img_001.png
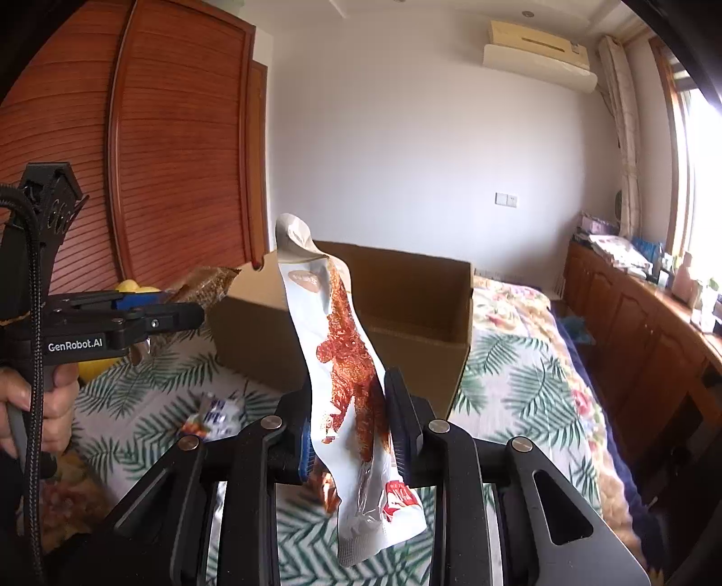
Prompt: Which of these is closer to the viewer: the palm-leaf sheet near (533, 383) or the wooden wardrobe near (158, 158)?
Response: the palm-leaf sheet

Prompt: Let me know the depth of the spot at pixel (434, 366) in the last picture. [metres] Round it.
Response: around 0.21 meters

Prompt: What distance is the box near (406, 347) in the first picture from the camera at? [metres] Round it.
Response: around 0.21 meters

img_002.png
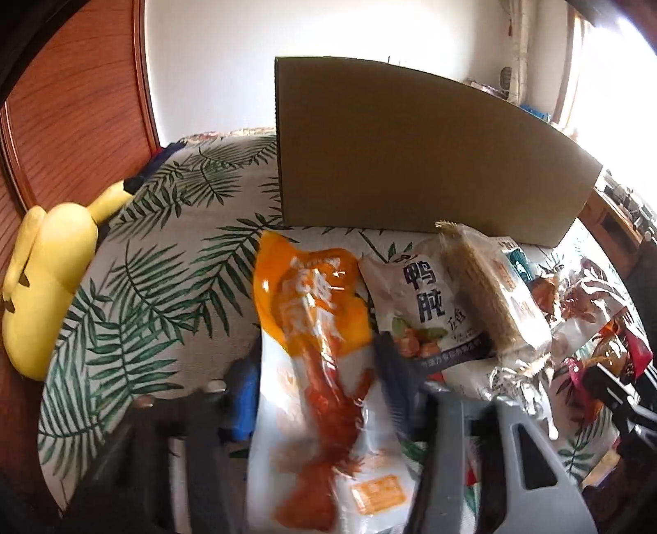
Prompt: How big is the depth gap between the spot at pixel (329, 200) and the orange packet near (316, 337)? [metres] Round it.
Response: around 0.06 meters

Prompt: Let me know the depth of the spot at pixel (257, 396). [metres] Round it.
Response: around 0.08 meters

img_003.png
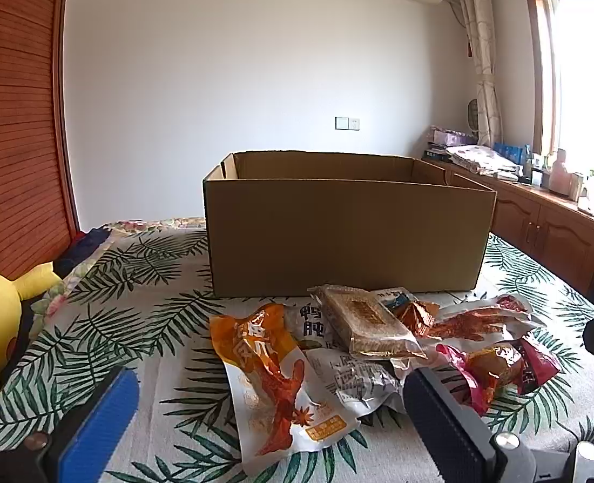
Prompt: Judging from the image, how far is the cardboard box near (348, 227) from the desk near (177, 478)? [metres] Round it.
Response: around 0.24 meters

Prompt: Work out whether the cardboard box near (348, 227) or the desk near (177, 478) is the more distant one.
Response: the cardboard box

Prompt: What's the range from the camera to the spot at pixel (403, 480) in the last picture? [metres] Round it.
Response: around 0.14 meters

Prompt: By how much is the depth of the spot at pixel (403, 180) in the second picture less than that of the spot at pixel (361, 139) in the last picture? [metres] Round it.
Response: 1.88 meters

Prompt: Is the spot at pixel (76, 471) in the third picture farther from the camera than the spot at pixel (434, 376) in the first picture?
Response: no

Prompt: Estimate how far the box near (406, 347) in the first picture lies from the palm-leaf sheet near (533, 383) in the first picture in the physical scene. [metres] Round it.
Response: around 0.23 meters

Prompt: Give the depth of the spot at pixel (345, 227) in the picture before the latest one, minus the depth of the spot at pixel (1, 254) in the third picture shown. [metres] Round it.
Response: -0.38 meters

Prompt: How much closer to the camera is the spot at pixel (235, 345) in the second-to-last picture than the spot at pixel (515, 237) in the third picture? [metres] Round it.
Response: 1.22 meters

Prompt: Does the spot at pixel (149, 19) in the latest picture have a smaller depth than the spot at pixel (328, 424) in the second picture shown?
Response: no

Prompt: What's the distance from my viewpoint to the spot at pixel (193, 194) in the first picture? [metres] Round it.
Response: around 0.89 meters

